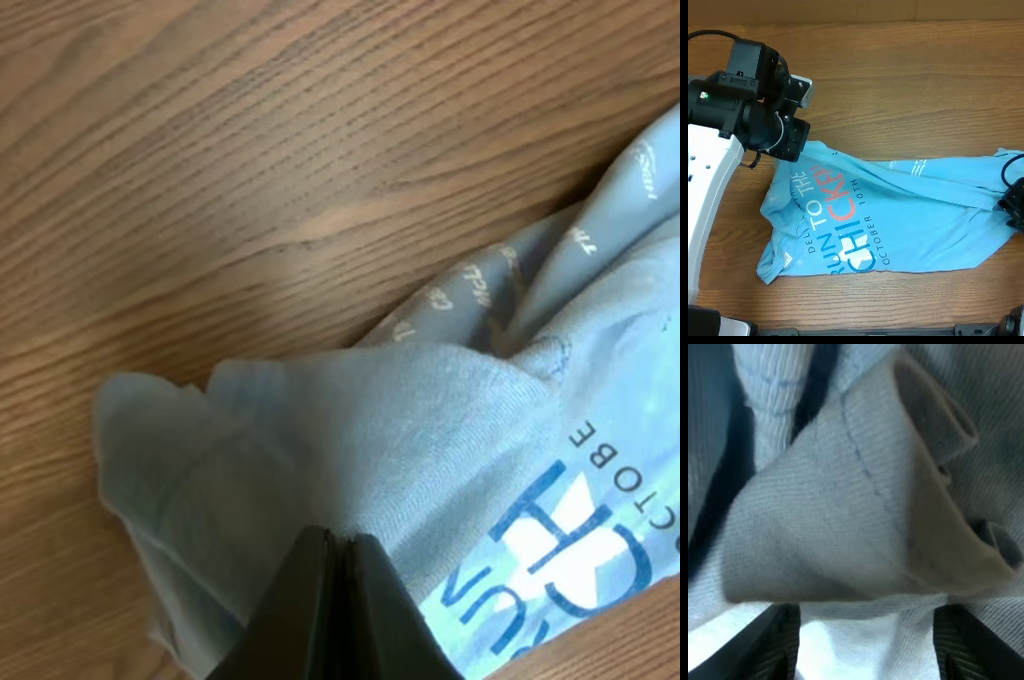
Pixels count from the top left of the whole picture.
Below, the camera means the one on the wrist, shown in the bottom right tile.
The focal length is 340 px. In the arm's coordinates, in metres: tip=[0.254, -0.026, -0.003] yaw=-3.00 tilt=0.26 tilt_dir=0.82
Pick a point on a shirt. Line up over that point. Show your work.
Shirt: at (848, 504)
Going straight down, the gripper lands at: (864, 615)
Gap right in the picture ≈ -0.002 m
Gap up in the picture ≈ 0.046 m
Picture right, in the arm's axes = (cos(yaw), sin(yaw)) = (cos(-3.00), sin(-3.00)) = (-0.990, -0.141)
Picture up, in the arm's axes = (-sin(yaw), cos(yaw)) = (0.141, -0.990)
Move = gap right * picture right + gap up * picture up = -0.002 * (-0.990, -0.141) + 0.046 * (0.141, -0.990) = (0.008, -0.045) m
Goal = tip + move = (0.254, -0.026) + (0.008, -0.045) = (0.262, -0.071) m
Distance to move = sqrt(0.008^2 + (-0.045)^2) = 0.046 m
Lined up before moving (within 0.02 m)? 0.046 >= 0.02, so no
